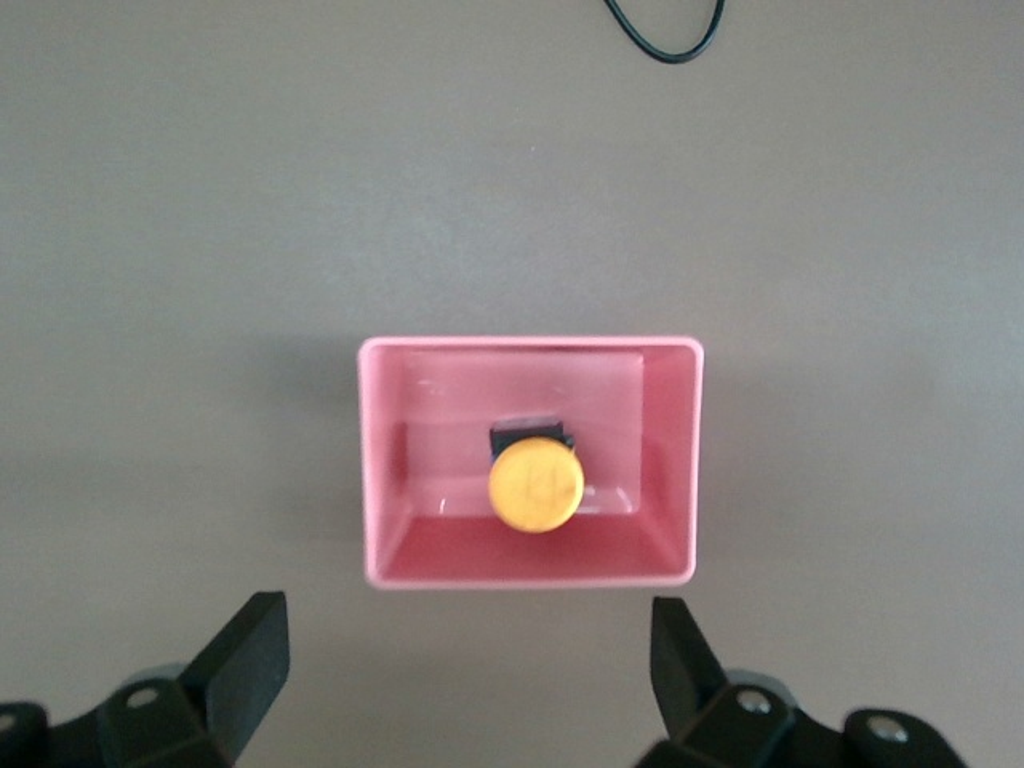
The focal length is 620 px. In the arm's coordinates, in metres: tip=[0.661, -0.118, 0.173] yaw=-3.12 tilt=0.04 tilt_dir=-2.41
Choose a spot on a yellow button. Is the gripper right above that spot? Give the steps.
Yellow button: at (535, 487)
Going straight down, the gripper lands at: (483, 467)
Gap right in the image: about 0.022 m
Gap up in the image: about 0.010 m (measured parallel to the ground, though from here the point appears below the landing spot)
Image right, in the arm's axes = (cos(yaw), sin(yaw)) = (cos(-3.12), sin(-3.12)) = (-1.000, -0.022)
Image up, in the arm's axes = (-sin(yaw), cos(yaw)) = (0.022, -1.000)
Move = gap right * image right + gap up * image up = 0.022 * (-1.000, -0.022) + 0.010 * (0.022, -1.000) = (-0.022, -0.010) m
Goal = tip + move = (0.661, -0.118) + (-0.022, -0.010) = (0.639, -0.128) m
Distance to move = sqrt((-0.022)^2 + (-0.010)^2) = 0.024 m
Lined up (within 0.02 m)? 0.024 >= 0.02, so no
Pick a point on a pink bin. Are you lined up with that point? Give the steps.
Pink bin: at (624, 392)
Going straight down, the gripper lands at: (483, 467)
Gap right in the image: about 0.077 m
Gap up in the image: about 0.040 m
Image right, in the arm's axes = (cos(yaw), sin(yaw)) = (cos(-3.12), sin(-3.12)) = (-1.000, -0.022)
Image up, in the arm's axes = (-sin(yaw), cos(yaw)) = (0.022, -1.000)
Move = gap right * image right + gap up * image up = 0.077 * (-1.000, -0.022) + 0.040 * (0.022, -1.000) = (-0.076, -0.042) m
Goal = tip + move = (0.661, -0.118) + (-0.076, -0.042) = (0.585, -0.160) m
Distance to move = sqrt((-0.076)^2 + (-0.042)^2) = 0.087 m
Lined up (within 0.02 m)? 0.087 >= 0.02, so no
